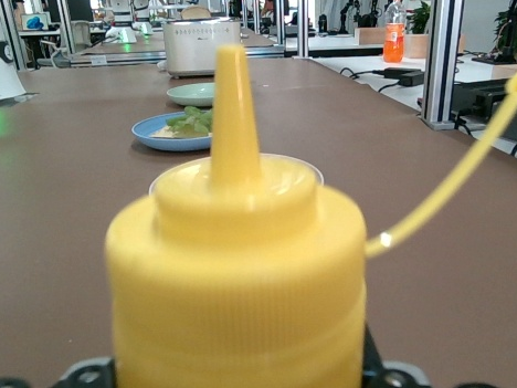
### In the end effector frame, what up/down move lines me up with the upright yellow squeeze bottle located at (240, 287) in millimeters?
up 48 mm

